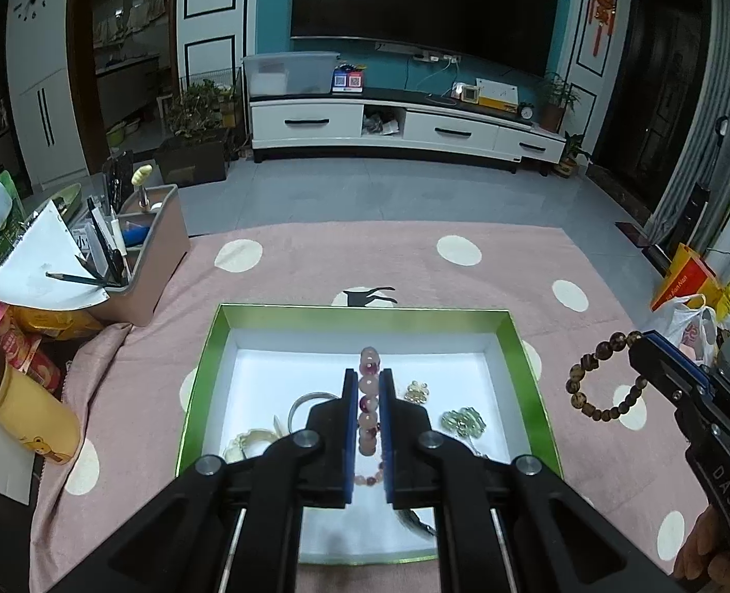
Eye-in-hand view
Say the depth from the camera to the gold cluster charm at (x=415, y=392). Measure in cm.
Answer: 29.5 cm
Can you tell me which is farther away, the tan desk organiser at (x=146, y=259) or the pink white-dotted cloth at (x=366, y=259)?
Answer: the pink white-dotted cloth
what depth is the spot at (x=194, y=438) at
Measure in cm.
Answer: 19.3 cm
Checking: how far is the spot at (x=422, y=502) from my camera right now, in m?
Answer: 0.065 m
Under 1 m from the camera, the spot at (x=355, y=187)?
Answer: no
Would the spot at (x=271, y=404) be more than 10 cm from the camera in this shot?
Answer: yes
